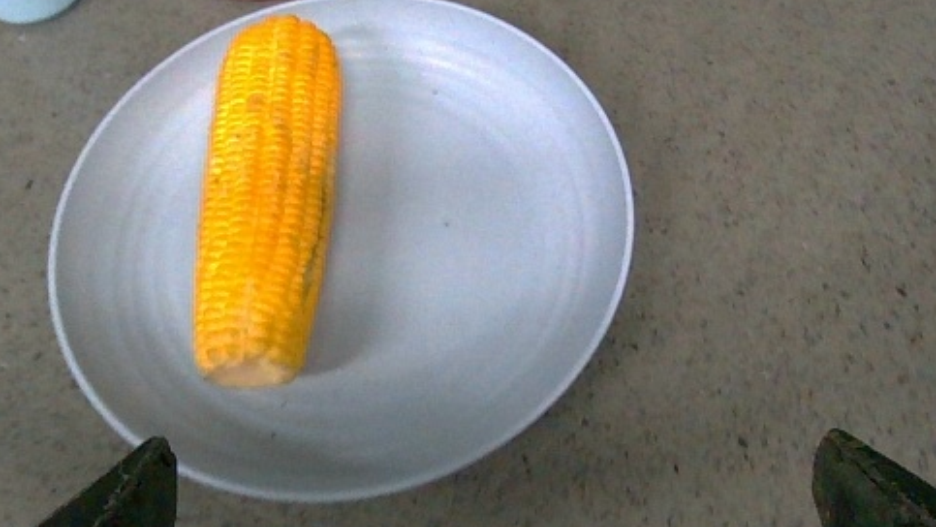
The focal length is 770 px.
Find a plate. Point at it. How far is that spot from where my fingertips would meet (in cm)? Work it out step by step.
Where the fingertips would meet: at (489, 455), depth ≈ 10.0 cm
Plate: at (481, 245), depth ≈ 30.8 cm
Ahead = object depth - fingertip depth = 30.8 - 10.0 = 20.8 cm
Right of the fingertips ≈ 1.3 cm
Down from the fingertips ≈ -3.7 cm
Total distance = √(ahead² + right² + down²) = √(20.8² + 1.3² + (-3.7)²) = 21.2 cm
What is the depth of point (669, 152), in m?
0.330
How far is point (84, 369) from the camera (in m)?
0.273
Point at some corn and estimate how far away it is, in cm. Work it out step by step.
Location: (266, 204)
Opposite edges: (202, 195), (331, 208)
Span in the image = √((331 - 202)² + (208 - 195)²) = 130 px
Real span ≈ 4.7 cm
Distance = focal length × real span / span in the image = 770 × 4.7 / 130 = 27.8 cm
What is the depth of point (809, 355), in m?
0.282
